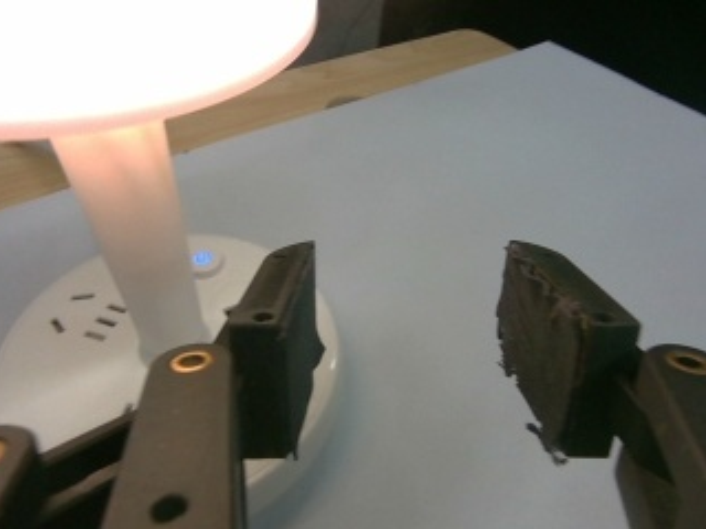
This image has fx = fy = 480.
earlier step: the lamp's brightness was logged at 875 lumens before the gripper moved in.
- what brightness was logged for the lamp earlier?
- 875 lumens
- In this picture, how far from the camera is the surface at (654, 468)? (Unit: mm)
- Approx. 64 millimetres
- Find which of the small blue light seen at (204, 261) and the stem seen at (131, 243) lies farther from the camera.
- The small blue light
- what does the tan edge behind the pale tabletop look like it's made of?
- it looks like it's made of wood.
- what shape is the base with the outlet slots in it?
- round, like a disc
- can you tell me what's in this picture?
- a lit white lamp with a power socket in its circular base stands on a pale table, with two dark gripper fingers in front.
